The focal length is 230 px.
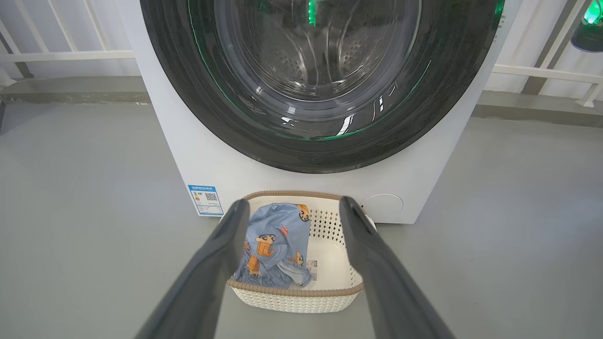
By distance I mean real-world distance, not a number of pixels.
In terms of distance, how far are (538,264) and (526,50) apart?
3.634ft

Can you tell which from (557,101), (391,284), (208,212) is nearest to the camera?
(391,284)

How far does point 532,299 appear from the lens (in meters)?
0.47

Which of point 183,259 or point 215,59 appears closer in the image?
point 215,59

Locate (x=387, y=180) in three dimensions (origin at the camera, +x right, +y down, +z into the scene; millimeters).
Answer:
(196, 34, 519)

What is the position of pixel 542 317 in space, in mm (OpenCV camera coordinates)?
(501, 313, 444)

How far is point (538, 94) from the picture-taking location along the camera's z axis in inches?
50.38

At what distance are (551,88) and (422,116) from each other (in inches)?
61.76

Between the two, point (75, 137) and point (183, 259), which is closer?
point (183, 259)

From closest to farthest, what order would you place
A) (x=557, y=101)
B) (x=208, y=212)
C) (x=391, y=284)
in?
(x=391, y=284) < (x=208, y=212) < (x=557, y=101)

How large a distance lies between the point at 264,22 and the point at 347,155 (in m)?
0.27

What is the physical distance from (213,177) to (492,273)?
68.0 cm

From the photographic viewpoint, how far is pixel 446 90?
343 millimetres

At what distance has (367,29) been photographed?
0.37 m

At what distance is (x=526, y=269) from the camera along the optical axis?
52.9cm

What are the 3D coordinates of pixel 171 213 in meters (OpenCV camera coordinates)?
(-0.362, 0.135, 0.652)

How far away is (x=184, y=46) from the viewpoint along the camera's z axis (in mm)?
344

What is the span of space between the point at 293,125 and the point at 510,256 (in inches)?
24.61

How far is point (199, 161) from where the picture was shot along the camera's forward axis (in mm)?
502

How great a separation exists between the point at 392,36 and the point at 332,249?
1.520ft

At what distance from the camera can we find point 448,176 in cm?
79.7

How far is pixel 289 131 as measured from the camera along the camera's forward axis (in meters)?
0.43
